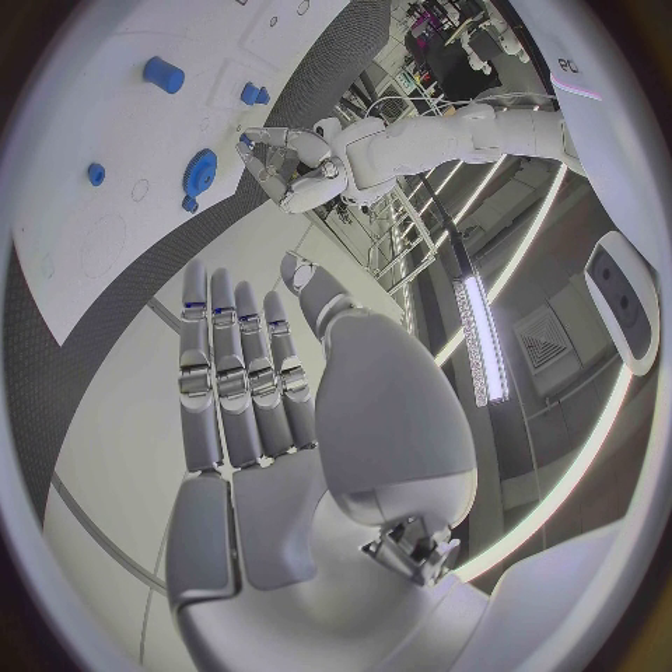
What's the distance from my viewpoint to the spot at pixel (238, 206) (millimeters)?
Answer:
451 mm or so.
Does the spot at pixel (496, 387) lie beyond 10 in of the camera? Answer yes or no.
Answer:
Yes.
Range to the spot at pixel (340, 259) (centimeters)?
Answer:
121.6 cm or so.
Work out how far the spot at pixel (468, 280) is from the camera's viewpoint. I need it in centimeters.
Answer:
About 55.5 cm from the camera.
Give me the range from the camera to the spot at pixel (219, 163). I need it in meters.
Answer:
Looks like 0.239 m.
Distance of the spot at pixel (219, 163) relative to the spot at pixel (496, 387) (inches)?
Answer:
approx 30.9 in
